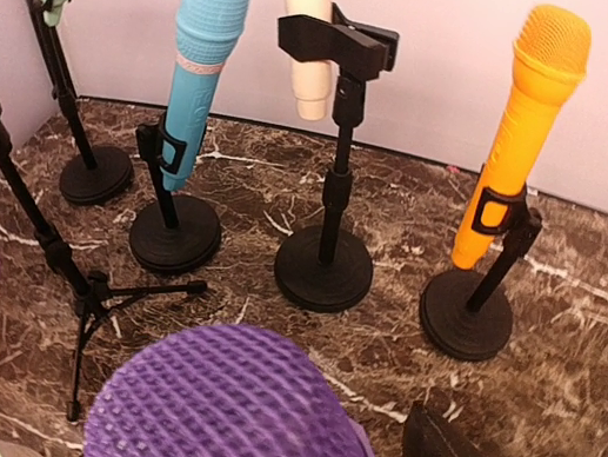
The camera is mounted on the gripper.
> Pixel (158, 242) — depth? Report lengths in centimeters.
44.2
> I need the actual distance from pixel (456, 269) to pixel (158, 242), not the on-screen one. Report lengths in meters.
0.345
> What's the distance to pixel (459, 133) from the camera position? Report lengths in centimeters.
56.6
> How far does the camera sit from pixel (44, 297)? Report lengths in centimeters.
39.9
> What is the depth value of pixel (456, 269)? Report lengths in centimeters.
44.2
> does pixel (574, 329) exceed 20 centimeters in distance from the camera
yes
